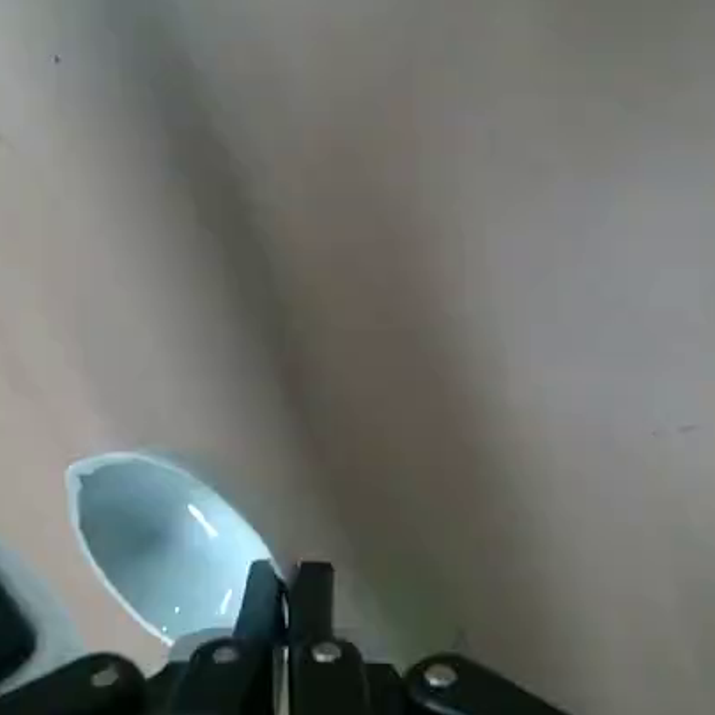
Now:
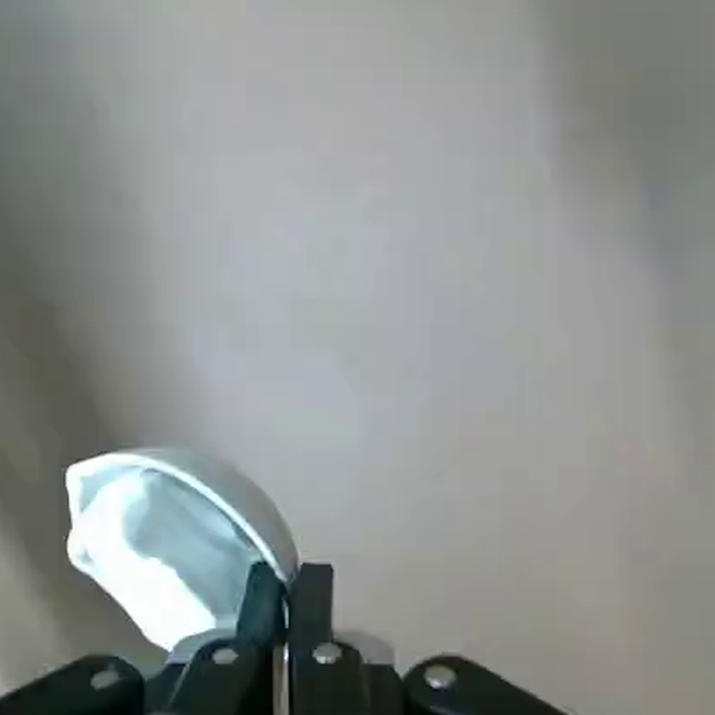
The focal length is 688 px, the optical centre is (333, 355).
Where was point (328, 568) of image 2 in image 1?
on the gripper
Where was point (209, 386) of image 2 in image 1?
[462, 249]
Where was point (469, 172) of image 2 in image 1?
out of view
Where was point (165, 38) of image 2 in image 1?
out of view
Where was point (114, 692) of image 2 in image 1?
on the gripper
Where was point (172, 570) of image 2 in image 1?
moved
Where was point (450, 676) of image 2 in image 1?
on the gripper
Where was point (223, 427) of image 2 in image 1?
[478, 308]
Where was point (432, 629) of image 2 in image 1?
out of view
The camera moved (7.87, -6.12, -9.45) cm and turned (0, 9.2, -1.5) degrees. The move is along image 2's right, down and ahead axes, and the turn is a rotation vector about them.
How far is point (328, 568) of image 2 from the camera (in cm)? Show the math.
In image 1: it moves with the camera, so can't triangulate
Estimated depth ≈ 14.2 cm
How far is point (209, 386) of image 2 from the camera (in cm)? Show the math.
In image 1: (462, 249)
Lens distortion: small
With the camera's turn undone = (462, 249) rotated by (0, -9.2, 1.5) degrees = (353, 253)
Parallax in x = 353 - 209 = 144 px
Pixels from centre = 353 - 333 = 20 px
Depth = (focal length · move right - pixels from centre · move ahead) / parallax = (688 · 7.87 - 20 · (-9.45)) / 144 = (5414.56 - (-189)) / 144 = 5603.56 / 144 = 38.9 cm
